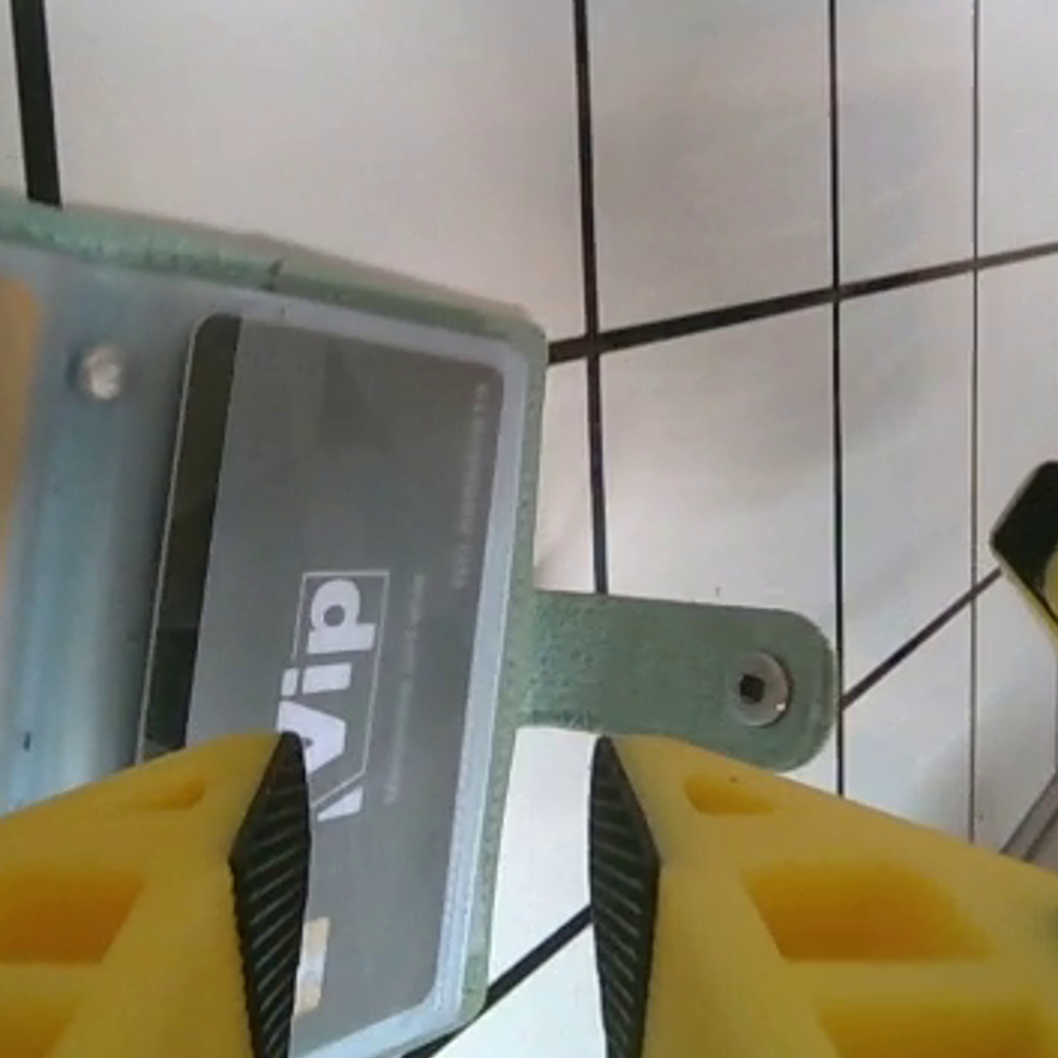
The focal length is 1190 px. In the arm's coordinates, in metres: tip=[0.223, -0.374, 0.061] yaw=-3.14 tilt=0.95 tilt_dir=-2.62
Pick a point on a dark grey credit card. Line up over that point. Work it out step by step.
Dark grey credit card: at (334, 561)
Going straight down, the gripper lands at: (101, 670)
Gap right in the picture ≈ 0.030 m
Gap up in the picture ≈ 0.007 m
Picture right, in the arm's axes = (cos(yaw), sin(yaw)) = (cos(-3.14), sin(-3.14)) = (-1.000, -0.002)
Picture up, in the arm's axes = (-sin(yaw), cos(yaw)) = (0.002, -1.000)
Move = gap right * picture right + gap up * picture up = 0.030 * (-1.000, -0.002) + 0.007 * (0.002, -1.000) = (-0.030, -0.007) m
Target = tip + move = (0.223, -0.374) + (-0.030, -0.007) = (0.193, -0.381) m
Distance to move = sqrt((-0.030)^2 + (-0.007)^2) = 0.031 m
Already lined up (within 0.02 m)? 0.031 >= 0.02, so no
